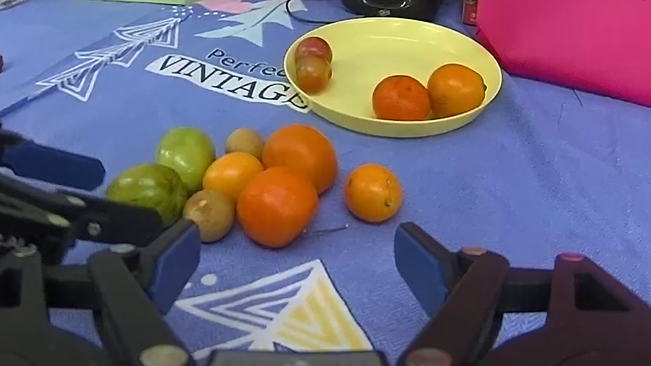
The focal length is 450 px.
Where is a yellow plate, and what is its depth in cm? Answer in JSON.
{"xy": [388, 127], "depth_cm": 30.7}
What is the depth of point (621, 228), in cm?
21.5
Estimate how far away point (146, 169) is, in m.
0.23
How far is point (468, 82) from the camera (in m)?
0.31
